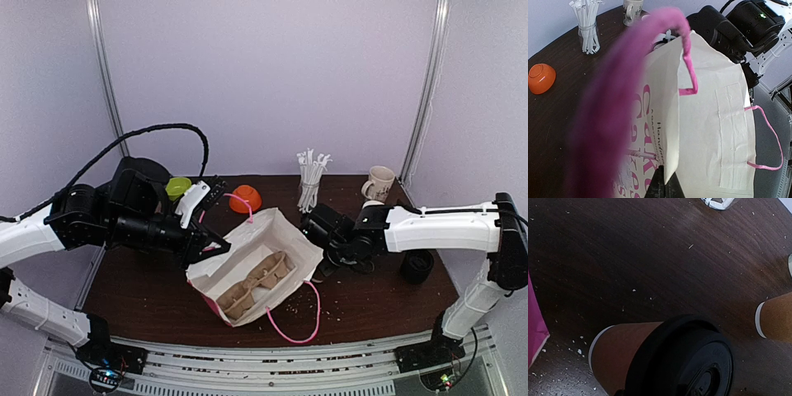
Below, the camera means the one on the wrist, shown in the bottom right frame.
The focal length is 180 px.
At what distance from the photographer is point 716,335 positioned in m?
0.094

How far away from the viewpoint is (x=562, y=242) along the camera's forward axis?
0.613ft

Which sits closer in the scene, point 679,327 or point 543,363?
point 679,327

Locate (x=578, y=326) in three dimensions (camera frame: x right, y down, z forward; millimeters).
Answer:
(-86, 31, 180)

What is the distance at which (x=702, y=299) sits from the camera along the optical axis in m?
0.236

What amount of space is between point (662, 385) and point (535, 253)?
197 millimetres

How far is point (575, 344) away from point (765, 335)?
26.5cm

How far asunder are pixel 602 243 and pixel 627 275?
4.9 cm

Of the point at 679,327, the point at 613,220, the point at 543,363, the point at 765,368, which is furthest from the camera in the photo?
the point at 765,368

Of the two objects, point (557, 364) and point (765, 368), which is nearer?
point (557, 364)

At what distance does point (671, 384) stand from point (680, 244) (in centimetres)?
19.9

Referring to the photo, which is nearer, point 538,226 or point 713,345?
point 713,345

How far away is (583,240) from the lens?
0.642 feet

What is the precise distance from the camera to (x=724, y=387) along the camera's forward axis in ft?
0.345

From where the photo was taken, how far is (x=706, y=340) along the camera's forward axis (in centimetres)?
8.8

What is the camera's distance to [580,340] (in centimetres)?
17.8

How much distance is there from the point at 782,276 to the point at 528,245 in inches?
16.73

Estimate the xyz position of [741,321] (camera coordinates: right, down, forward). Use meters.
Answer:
(0.122, 0.036, 0.255)

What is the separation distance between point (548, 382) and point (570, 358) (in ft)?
0.130

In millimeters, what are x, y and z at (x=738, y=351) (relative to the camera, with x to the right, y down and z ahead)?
(116, 79, 245)

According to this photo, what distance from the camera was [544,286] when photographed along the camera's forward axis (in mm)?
173

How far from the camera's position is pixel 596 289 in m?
0.193

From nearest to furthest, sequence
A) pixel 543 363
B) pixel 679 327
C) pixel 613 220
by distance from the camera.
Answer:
pixel 679 327 → pixel 543 363 → pixel 613 220
